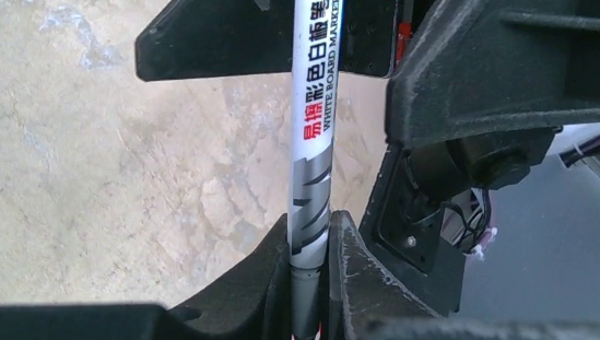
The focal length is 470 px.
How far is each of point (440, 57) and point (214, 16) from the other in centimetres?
9.6

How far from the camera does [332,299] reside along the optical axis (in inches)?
3.27

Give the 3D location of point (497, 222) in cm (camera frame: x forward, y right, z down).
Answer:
(53.2, 23.1, 6.1)

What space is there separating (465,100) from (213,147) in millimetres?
296

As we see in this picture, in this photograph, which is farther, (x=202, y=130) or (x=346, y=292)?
(x=202, y=130)

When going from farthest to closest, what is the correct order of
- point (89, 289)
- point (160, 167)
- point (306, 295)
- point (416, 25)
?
point (160, 167) > point (89, 289) > point (416, 25) > point (306, 295)

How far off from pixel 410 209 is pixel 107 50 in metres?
0.288

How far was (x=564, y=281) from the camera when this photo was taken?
0.558 m

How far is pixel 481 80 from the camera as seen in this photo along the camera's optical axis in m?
0.093

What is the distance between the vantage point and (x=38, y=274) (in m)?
0.275

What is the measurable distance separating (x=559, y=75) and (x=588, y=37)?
0.55 inches

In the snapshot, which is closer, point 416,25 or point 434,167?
point 416,25

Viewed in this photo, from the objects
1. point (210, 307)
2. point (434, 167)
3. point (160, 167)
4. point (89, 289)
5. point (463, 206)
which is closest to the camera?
point (210, 307)

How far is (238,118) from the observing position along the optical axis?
395 mm

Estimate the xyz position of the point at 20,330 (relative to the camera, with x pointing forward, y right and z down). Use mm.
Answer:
(35, -19, 11)

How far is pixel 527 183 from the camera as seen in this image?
60.7 cm

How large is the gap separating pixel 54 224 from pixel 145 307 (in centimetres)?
28.6

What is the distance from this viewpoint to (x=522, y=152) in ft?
1.213

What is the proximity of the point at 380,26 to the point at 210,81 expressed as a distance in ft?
0.806

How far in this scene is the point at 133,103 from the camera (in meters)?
0.349

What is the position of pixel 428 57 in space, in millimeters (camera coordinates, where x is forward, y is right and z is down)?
(83, 24, -21)

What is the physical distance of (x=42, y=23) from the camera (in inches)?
13.17

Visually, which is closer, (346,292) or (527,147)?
(346,292)
